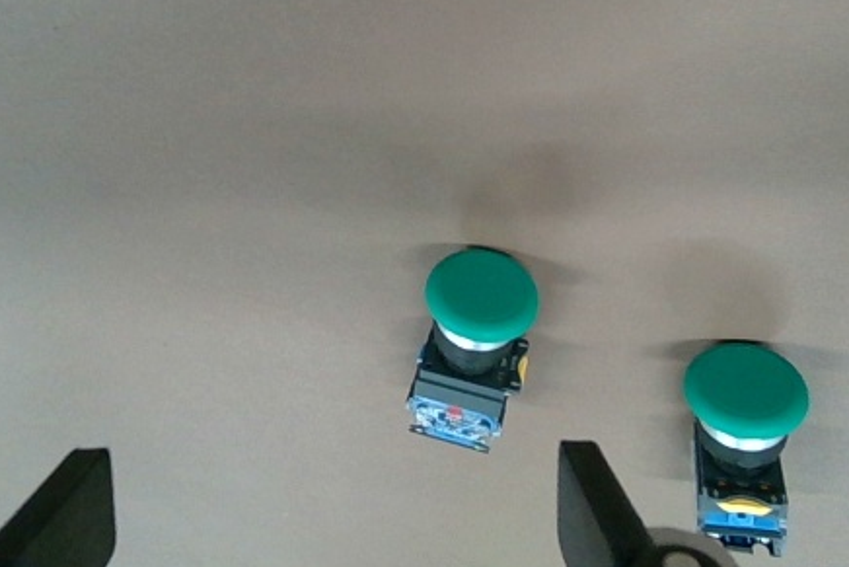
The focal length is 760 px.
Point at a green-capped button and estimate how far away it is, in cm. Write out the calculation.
Location: (746, 392)
Edges: (746, 343), (746, 437)
Size in pixels = 437 - 343 = 94 px
Actual size: about 3.3 cm
Depth = focal length * actual size / size in pixels = 760 * 3.3 / 94 = 26.7 cm
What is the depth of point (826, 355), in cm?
25.9
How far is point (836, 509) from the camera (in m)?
0.303
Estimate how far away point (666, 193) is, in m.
0.237
